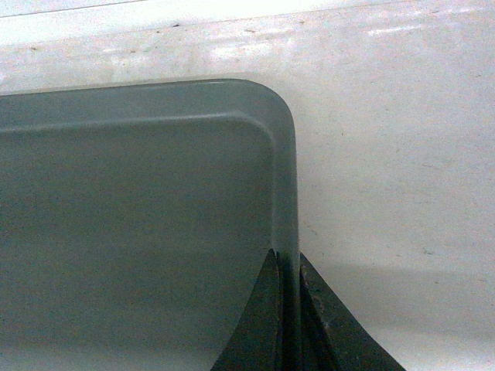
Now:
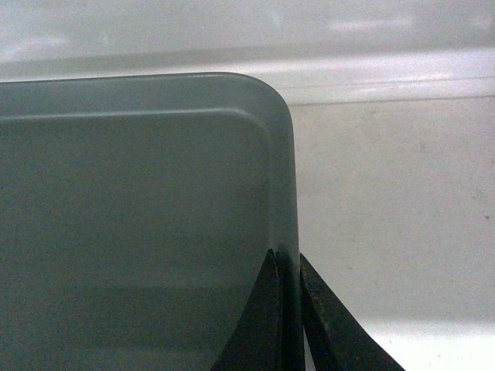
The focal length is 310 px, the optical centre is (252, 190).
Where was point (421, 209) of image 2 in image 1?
out of view
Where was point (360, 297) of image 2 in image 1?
[473, 300]
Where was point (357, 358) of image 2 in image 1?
on the gripper
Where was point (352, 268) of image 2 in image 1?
[446, 242]
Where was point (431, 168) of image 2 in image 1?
out of view
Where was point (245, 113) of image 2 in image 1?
moved
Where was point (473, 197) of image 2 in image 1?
out of view
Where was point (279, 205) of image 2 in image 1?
moved
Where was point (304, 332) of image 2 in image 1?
on the gripper
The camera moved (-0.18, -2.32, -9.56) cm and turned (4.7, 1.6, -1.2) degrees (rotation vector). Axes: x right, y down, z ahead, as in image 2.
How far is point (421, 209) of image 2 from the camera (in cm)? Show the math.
Match in image 1: out of view, so can't triangulate
Depth ≈ 22.5 cm
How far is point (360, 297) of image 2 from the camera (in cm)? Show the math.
Match in image 1: (473, 300)
Lens distortion: small
Corrected for the turn = (473, 300) rotated by (-4.7, -1.6, 1.2) degrees = (465, 332)
Parallax in x = 465 - 360 = 105 px
Pixels from centre = 465 - 252 = 213 px
Depth = (focal length × move right - pixels from centre × move ahead) / parallax = (310 × (-0.18) - 213 × (-9.56)) / 105 = (-55.8 - (-2036.28)) / 105 = 1980.48 / 105 = 18.9 cm
